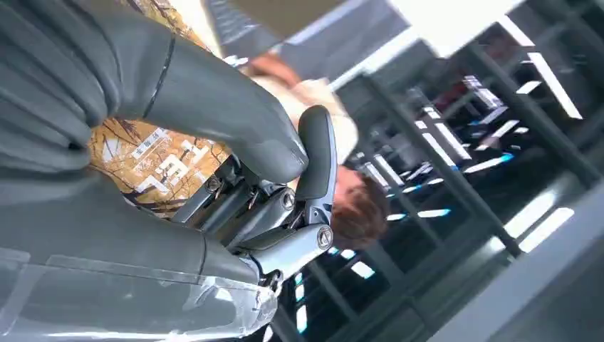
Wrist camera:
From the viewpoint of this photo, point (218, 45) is 56.6 cm away.
